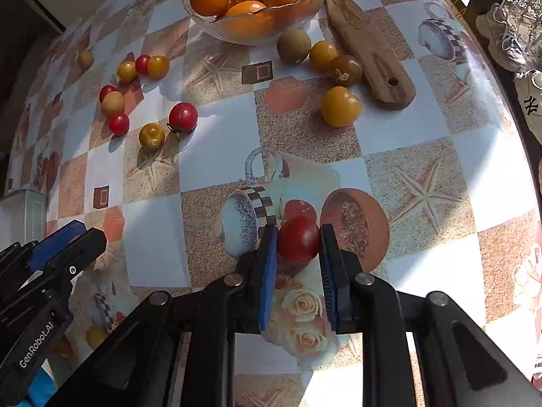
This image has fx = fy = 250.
If the yellow tomato at <339, 106> were picked up and set down at the bowl at <257, 28>, it would have traveled across the image to the left.
Carrying the brown fruit at <346, 68> to the bowl at <257, 28> means a horizontal move to the left in the frame.
The way the bowl at <257, 28> must go, vertically in the frame, to land at the yellow tomato at <339, 106> is down.
